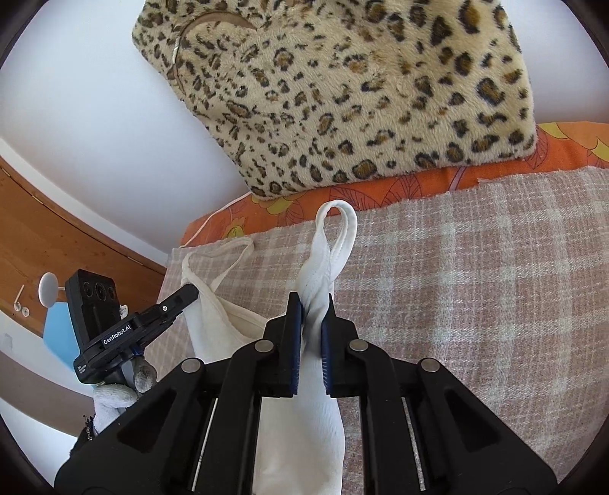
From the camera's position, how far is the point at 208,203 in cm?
60.4

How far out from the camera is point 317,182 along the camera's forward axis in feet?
0.829

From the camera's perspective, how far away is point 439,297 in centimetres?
13.4

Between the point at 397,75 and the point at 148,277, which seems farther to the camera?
the point at 148,277

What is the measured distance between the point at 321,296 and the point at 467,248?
0.109 meters

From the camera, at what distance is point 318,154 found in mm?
229

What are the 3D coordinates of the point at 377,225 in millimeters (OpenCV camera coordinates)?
(61, -13, 194)

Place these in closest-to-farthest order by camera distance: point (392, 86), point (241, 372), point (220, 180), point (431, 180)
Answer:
1. point (241, 372)
2. point (392, 86)
3. point (431, 180)
4. point (220, 180)

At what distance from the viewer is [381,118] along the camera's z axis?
17.3 centimetres

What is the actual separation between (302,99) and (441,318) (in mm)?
215

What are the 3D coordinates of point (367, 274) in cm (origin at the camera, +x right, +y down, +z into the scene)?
(4.8, 2.6, 17.9)

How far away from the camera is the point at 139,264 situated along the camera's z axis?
4.484ft

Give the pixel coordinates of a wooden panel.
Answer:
(57,229)

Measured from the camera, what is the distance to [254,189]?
31.9cm

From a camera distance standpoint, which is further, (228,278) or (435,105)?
(228,278)

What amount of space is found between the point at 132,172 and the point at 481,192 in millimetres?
795

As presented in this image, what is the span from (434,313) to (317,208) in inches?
6.69

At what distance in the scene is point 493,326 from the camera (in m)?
0.102
